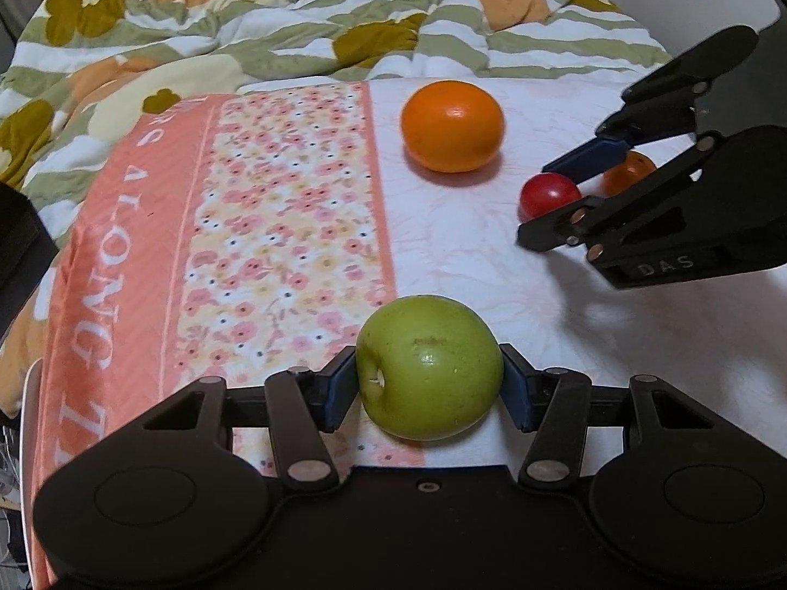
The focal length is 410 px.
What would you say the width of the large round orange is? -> 6cm
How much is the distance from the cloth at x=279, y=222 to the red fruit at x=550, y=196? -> 14cm
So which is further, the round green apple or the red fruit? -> The red fruit
